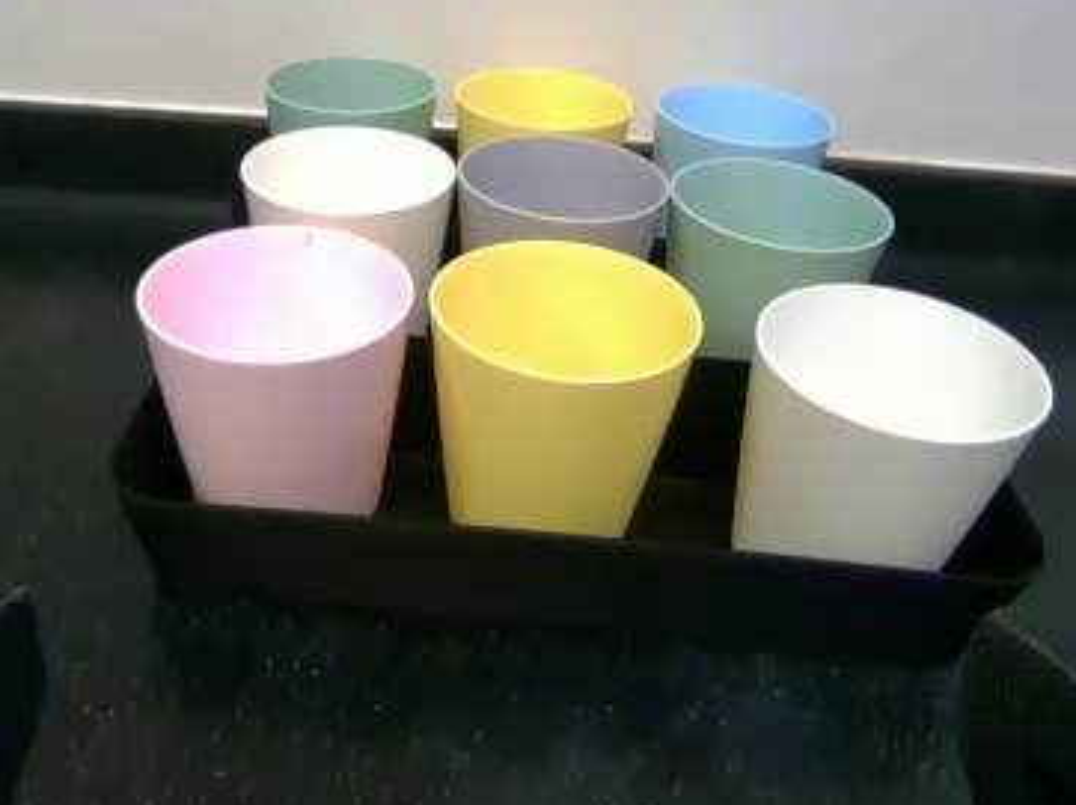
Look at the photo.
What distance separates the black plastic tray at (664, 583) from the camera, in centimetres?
26.7 cm.
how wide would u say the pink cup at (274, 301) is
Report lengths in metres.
Best guess: 0.065 m.
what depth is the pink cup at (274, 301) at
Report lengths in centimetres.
Depth: 29.4 cm.
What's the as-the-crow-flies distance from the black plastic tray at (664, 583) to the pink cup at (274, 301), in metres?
About 0.141 m.
